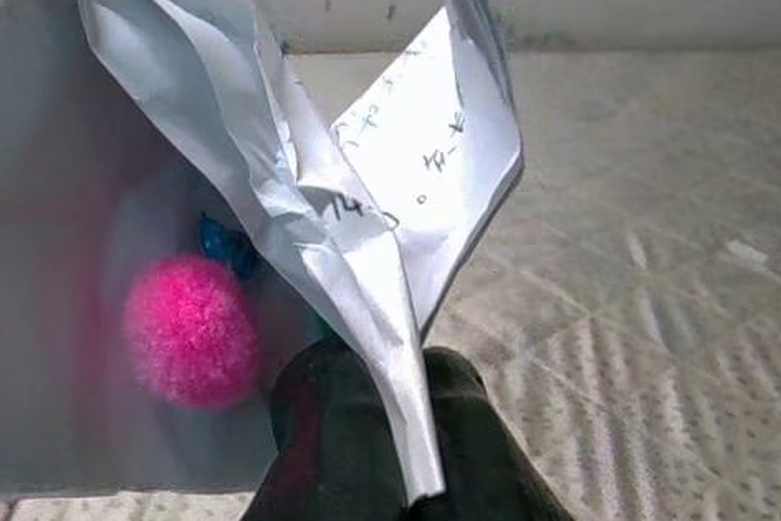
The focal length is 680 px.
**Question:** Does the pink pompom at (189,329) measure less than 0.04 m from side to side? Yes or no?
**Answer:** Yes

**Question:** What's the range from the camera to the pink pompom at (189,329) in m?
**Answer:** Roughly 0.10 m

